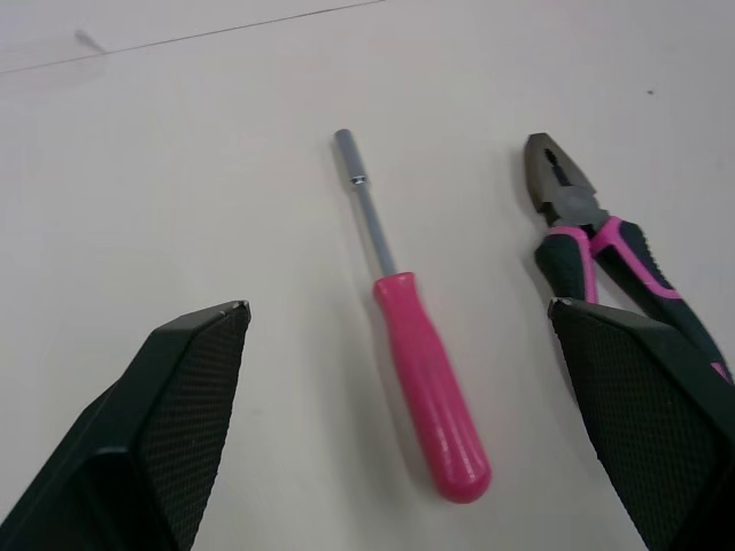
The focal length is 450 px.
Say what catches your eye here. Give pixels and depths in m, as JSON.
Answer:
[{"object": "pink-handled nut driver", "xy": [408, 346], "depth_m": 0.173}]

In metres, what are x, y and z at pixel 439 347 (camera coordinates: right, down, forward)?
(0.028, 0.026, 0.175)

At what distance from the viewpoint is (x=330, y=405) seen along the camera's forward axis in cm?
17.8

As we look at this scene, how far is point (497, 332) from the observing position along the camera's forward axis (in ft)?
0.63

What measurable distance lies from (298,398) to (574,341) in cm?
11.7

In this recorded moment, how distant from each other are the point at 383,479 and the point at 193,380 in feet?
0.38

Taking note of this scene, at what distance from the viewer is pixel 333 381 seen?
0.600 ft

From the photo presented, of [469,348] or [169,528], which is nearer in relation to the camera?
[169,528]

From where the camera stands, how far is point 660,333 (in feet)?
0.24

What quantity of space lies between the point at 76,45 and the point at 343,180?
0.21m

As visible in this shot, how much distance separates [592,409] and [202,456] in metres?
0.07

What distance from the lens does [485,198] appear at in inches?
8.82

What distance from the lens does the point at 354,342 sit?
7.51 inches

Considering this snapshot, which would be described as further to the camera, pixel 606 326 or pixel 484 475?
pixel 484 475

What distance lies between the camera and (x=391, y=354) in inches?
7.09

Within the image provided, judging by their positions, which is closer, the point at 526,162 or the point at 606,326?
the point at 606,326

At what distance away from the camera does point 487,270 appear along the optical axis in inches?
8.09

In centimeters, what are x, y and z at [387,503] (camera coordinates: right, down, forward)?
(0.8, 8.0, 16.1)
